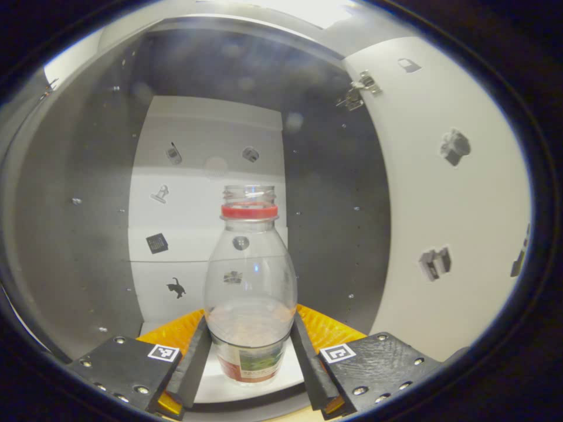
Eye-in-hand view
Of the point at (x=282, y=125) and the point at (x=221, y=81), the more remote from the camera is the point at (x=282, y=125).
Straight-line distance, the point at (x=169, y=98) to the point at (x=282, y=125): 0.34 m.
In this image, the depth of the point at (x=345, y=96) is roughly 0.27 m.
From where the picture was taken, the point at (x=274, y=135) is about 0.49 m away.
